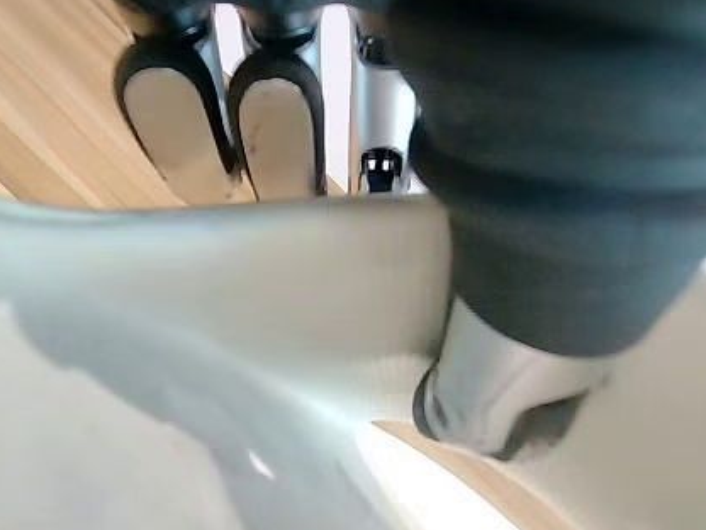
Prompt: what depth is the spot at pixel column 294, row 75 at
a: 7.7 centimetres
b: 15.1 centimetres
c: 3.9 centimetres
Response: a

Prompt: the depth at the spot at pixel column 61, row 136?
a: 44.6 centimetres
b: 23.3 centimetres
c: 12.2 centimetres
Response: c

Prompt: If I'm looking through this camera, how far away is the spot at pixel column 352, row 95?
a: 19.9 centimetres
b: 6.6 centimetres
c: 9.5 centimetres
d: 13.8 centimetres
Response: c

Prompt: Kindly provide the distance between the spot at pixel column 313, row 11 and the spot at pixel column 353, row 289.
a: 6.9 centimetres
b: 4.2 centimetres
Response: b

Prompt: From the camera, how far is the spot at pixel column 313, row 11?
a: 12.3 centimetres
b: 2.4 centimetres
c: 4.1 centimetres
d: 7.1 centimetres
Response: d

Prompt: I want to know how far the spot at pixel column 353, row 289 is from the camera.
a: 12.7 centimetres
b: 18.8 centimetres
c: 8.5 centimetres
d: 5.7 centimetres
Response: c

Prompt: Which one is farther, camera-wise: the spot at pixel column 280, row 265 or the spot at pixel column 167, row 5?
a: the spot at pixel column 167, row 5
b: the spot at pixel column 280, row 265
Response: b

